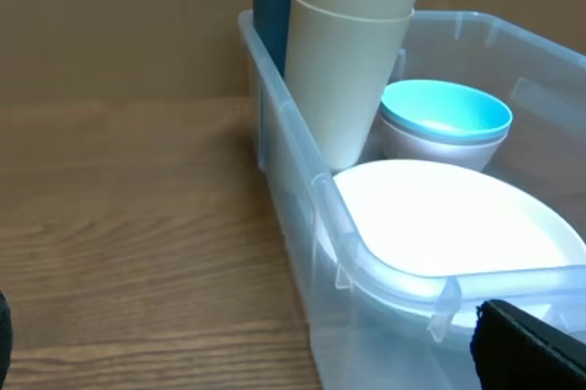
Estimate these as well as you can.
Left or right: where is the light blue round bowl at (450, 112) relative to the jaws?
=> right
How deep is the light blue round bowl at (450, 112) relative to the fingertips, in the gripper's pointing direction, in inches? Just the number.
=> 14.1
